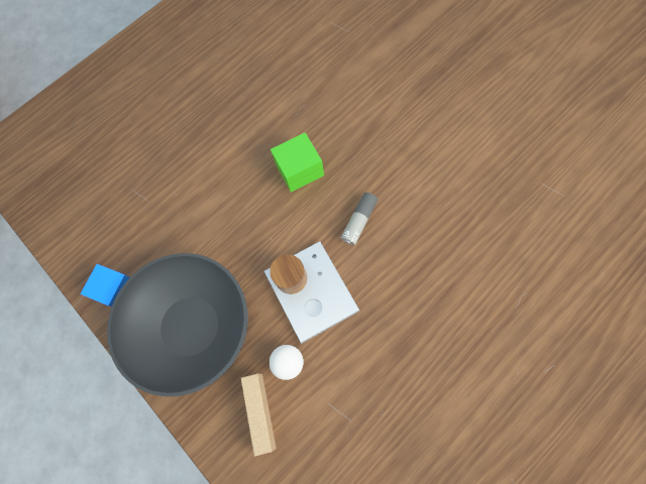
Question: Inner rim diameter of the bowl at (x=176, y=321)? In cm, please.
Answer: 16 centimetres

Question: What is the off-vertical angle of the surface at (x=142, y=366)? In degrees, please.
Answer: 48°

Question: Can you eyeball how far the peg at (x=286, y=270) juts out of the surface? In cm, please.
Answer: 4 centimetres

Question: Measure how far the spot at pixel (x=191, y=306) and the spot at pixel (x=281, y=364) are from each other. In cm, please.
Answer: 15 centimetres

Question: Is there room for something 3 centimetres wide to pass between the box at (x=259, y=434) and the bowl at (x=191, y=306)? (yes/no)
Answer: no

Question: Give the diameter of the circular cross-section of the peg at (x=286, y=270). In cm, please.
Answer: 4 centimetres

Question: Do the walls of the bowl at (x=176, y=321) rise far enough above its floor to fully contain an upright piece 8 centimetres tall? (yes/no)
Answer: no

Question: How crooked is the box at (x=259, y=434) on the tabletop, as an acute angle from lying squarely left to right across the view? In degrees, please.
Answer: 76°

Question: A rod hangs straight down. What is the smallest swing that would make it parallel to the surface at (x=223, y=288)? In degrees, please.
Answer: 54°

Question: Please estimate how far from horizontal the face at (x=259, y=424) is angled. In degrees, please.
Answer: 1°

